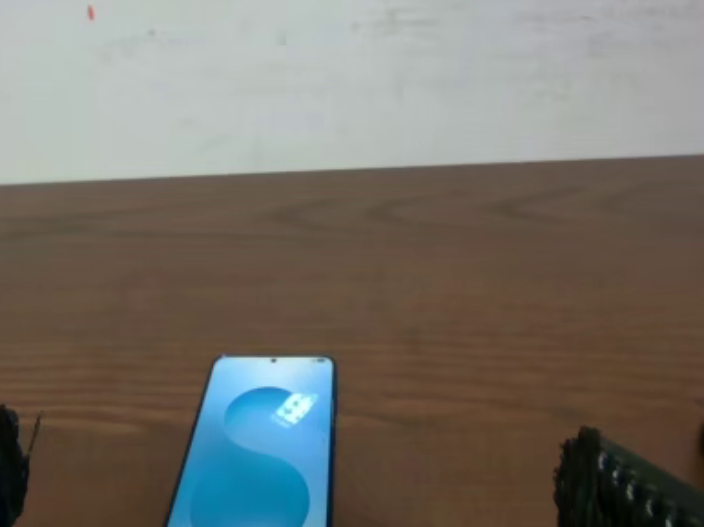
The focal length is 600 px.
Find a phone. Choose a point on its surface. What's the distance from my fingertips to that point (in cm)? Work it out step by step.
Where the fingertips would meet: pixel (285, 467), depth ≈ 9.5 cm
Phone: pixel (247, 524), depth ≈ 26.1 cm
Forward = object depth − fingertip depth = 26.1 − 9.5 = 16.6 cm
Right of the fingertips ≈ -1.9 cm
Down from the fingertips ≈ 8.4 cm
Total distance = √(forward² + right² + down²) = √(16.6² + (-1.9)² + 8.4²) = 18.7 cm
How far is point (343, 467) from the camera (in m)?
0.296
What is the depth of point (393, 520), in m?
0.269
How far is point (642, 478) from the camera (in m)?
0.076
